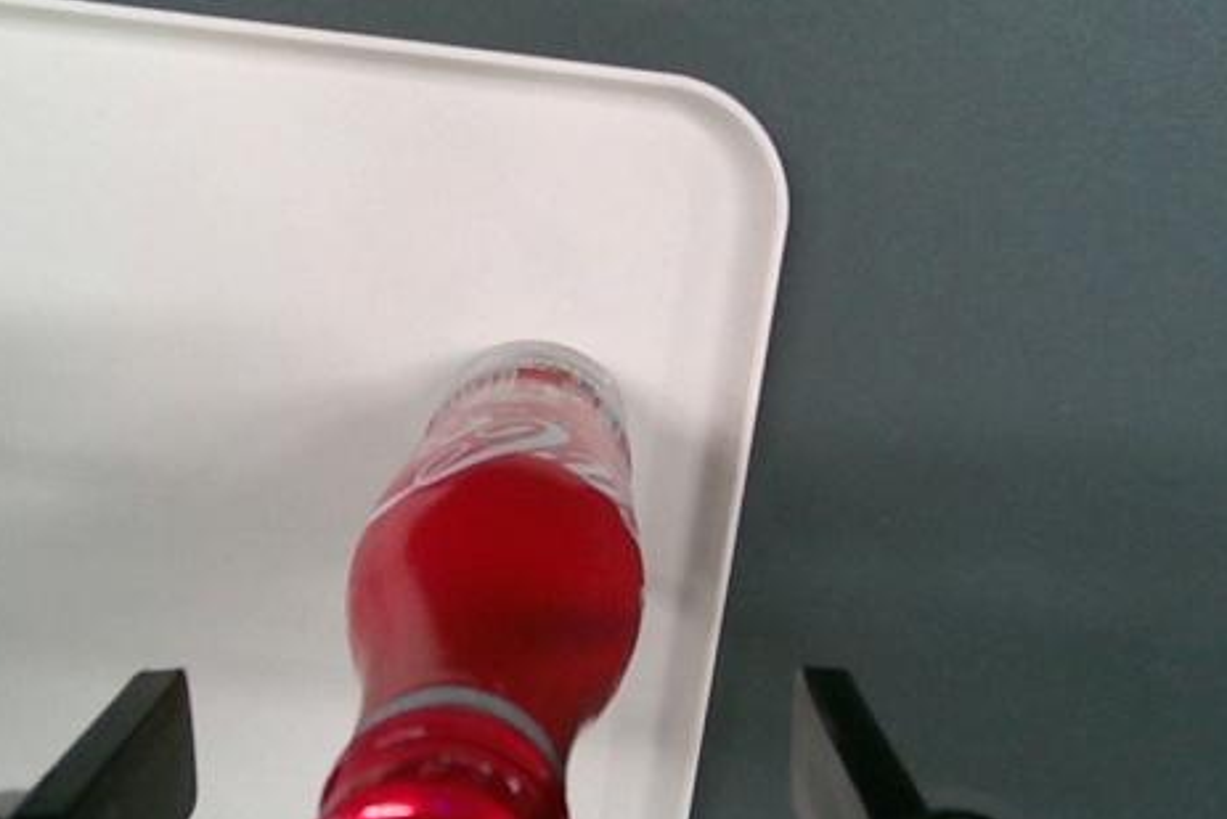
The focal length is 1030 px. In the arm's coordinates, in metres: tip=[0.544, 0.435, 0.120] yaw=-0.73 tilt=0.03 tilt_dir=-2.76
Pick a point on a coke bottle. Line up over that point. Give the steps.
Coke bottle: at (499, 600)
Where the gripper would land: (483, 688)
Offset right in the picture: about 0.003 m
Offset up in the picture: about 0.016 m
Picture right, in the arm's axes = (cos(yaw), sin(yaw)) = (cos(-0.73), sin(-0.73)) = (0.745, -0.667)
Picture up, in the arm's axes = (-sin(yaw), cos(yaw)) = (0.667, 0.745)
Move = offset right * picture right + offset up * picture up = 0.003 * (0.745, -0.667) + 0.016 * (0.667, 0.745) = (0.013, 0.010) m
Goal = tip + move = (0.544, 0.435) + (0.013, 0.010) = (0.557, 0.445) m
Length of the move = sqrt(0.013^2 + 0.010^2) = 0.016 m
Lined up before the move (within 0.02 m)? 0.016 < 0.02, so yes
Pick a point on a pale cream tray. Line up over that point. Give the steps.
Pale cream tray: at (86, 234)
Where the gripper would land: (483, 688)
Offset right in the picture: about -0.120 m
Offset up in the picture: about 0.064 m
Picture right, in the arm's axes = (cos(yaw), sin(yaw)) = (cos(-0.73), sin(-0.73)) = (0.745, -0.667)
Picture up, in the arm's axes = (-sin(yaw), cos(yaw)) = (0.667, 0.745)
Move = offset right * picture right + offset up * picture up = -0.120 * (0.745, -0.667) + 0.064 * (0.667, 0.745) = (-0.047, 0.128) m
Goal = tip + move = (0.544, 0.435) + (-0.047, 0.128) = (0.497, 0.563) m
Length of the move = sqrt((-0.047)^2 + 0.128^2) = 0.136 m
Lined up before the move (within 0.02 m)? 0.136 >= 0.02, so no
